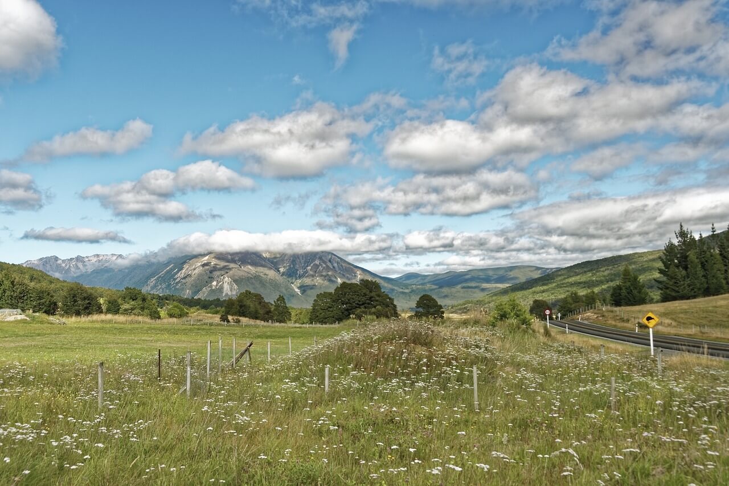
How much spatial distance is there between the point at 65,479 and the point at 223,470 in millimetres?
2175

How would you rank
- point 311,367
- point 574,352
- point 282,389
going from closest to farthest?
point 282,389 < point 311,367 < point 574,352

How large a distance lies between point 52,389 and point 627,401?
55.5 feet

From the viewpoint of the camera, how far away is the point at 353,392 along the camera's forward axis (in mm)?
14039

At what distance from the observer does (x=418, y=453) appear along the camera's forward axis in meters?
8.32

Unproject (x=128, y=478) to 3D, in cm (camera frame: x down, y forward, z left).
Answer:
(353, 655, 352)

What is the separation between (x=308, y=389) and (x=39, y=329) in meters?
47.5

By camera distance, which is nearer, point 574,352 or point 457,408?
point 457,408

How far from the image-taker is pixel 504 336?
27.9 metres

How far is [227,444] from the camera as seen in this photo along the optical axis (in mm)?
8109

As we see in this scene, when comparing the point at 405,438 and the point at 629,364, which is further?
the point at 629,364

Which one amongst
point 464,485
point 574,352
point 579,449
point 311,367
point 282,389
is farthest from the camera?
point 574,352

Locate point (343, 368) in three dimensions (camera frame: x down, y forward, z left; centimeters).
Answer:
(498, 1733, 84)

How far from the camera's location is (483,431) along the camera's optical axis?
9.91 m

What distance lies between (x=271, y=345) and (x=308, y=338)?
9606mm

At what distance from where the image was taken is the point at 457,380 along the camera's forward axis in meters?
16.3

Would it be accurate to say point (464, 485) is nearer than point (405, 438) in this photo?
Yes

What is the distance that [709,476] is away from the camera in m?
6.54

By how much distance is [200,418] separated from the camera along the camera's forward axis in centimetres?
1017

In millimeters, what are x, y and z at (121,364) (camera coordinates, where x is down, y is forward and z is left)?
(5538, 20000, 11090)

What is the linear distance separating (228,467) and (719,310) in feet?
291

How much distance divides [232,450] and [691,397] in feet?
40.5

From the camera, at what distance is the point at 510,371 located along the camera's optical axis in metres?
17.6
